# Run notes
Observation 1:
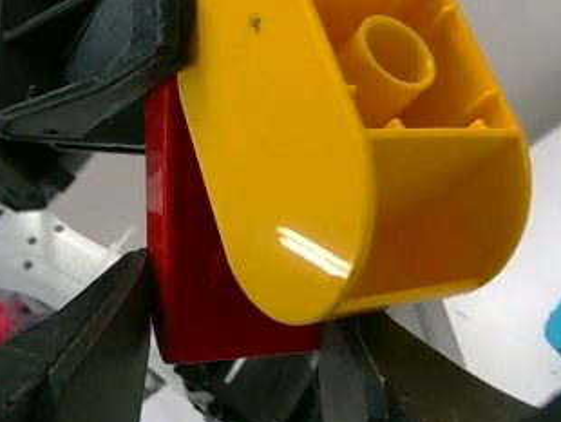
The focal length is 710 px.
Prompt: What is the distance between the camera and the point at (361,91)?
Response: around 4.0 inches

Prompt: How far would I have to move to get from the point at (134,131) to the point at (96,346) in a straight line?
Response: around 3.9 inches

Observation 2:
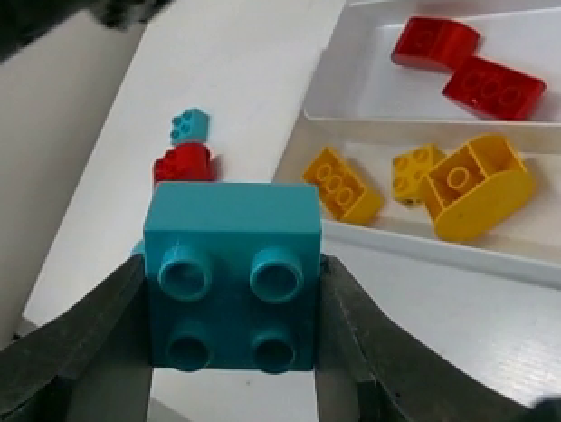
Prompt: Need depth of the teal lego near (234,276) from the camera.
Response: around 5.1 inches

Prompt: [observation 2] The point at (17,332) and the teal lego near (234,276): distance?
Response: around 31.2 inches

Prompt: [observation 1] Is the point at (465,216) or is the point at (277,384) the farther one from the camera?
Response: the point at (277,384)

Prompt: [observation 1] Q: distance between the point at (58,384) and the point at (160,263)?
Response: around 2.1 inches

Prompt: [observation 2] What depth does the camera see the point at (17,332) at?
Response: around 33.4 inches

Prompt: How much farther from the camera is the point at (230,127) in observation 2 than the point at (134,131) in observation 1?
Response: 18.8 inches

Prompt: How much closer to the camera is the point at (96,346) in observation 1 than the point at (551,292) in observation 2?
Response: 11.6 inches

